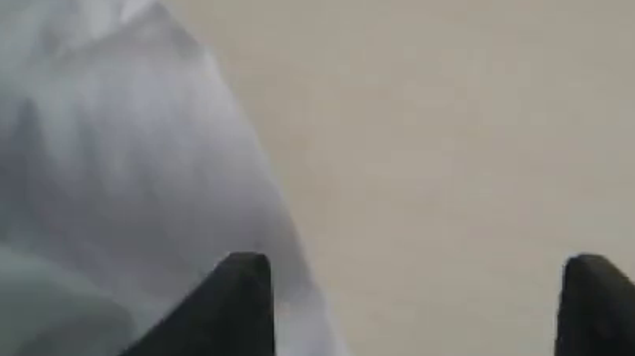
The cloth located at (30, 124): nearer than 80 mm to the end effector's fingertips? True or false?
false
